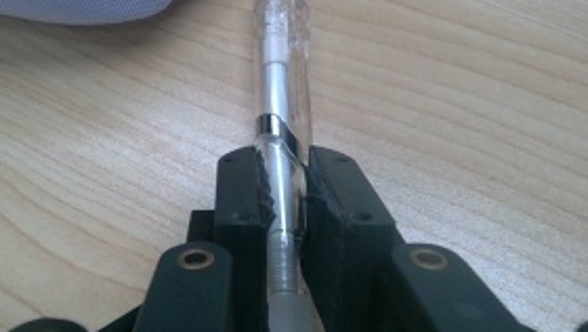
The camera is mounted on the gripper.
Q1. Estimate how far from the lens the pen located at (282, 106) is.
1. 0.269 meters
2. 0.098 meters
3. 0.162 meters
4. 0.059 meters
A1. 2

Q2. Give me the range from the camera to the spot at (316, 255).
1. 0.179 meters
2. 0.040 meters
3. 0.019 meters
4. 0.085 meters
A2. 4

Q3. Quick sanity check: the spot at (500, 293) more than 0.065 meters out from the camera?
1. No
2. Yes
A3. 2

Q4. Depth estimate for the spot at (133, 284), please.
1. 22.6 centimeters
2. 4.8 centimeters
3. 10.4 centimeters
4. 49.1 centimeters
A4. 3

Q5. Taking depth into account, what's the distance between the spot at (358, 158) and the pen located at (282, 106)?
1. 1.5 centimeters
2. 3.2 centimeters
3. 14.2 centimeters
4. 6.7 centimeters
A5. 2

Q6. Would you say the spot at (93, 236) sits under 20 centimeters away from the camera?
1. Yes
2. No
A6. 1

